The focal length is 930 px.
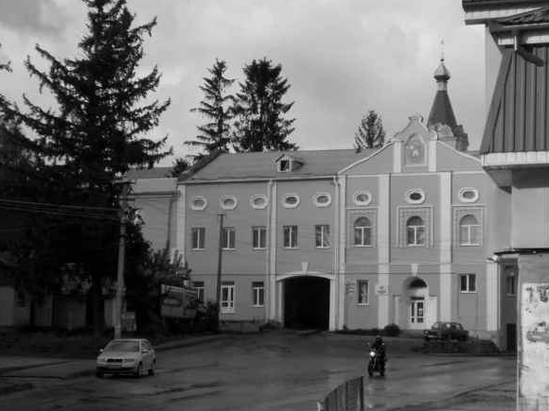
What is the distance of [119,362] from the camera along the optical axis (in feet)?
109

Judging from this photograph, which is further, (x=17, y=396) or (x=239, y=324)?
(x=239, y=324)

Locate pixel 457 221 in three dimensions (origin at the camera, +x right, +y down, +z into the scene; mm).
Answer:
(11666, 1025, 59159)

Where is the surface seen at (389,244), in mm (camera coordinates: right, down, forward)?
(7496, 2529, 60538)

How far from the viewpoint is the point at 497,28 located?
1550cm

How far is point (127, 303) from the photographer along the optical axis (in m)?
50.9

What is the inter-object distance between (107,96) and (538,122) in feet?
115

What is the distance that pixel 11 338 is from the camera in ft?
157

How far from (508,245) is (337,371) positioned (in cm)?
2134

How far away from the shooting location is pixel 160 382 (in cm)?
3194

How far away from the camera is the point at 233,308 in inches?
2514

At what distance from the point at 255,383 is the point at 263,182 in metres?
33.5

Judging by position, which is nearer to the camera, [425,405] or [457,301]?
[425,405]

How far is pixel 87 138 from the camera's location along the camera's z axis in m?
46.6

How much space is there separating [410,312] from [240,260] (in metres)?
12.3

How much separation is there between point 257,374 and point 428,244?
26.5 meters

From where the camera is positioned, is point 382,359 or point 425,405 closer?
point 425,405

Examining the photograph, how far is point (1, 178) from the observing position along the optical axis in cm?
5065

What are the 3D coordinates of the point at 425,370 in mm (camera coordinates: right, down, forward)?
(6050, 6638, 37236)

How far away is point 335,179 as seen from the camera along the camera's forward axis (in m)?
62.3

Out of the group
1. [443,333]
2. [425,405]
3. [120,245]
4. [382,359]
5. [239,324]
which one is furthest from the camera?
[239,324]

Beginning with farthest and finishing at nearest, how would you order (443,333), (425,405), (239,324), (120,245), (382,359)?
(239,324) > (443,333) > (120,245) > (382,359) > (425,405)

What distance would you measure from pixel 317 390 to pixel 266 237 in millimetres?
35268
